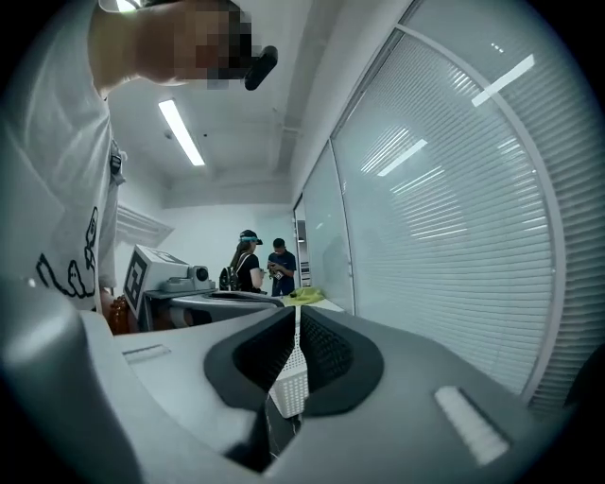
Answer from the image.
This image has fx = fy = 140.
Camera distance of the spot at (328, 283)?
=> 1.53 meters
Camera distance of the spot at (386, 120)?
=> 0.61 meters
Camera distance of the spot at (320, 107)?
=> 1.34 meters
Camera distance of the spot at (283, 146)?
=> 2.64 meters
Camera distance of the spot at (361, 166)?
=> 0.90 meters
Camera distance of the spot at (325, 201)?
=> 1.52 meters
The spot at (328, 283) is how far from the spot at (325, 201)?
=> 0.90 meters
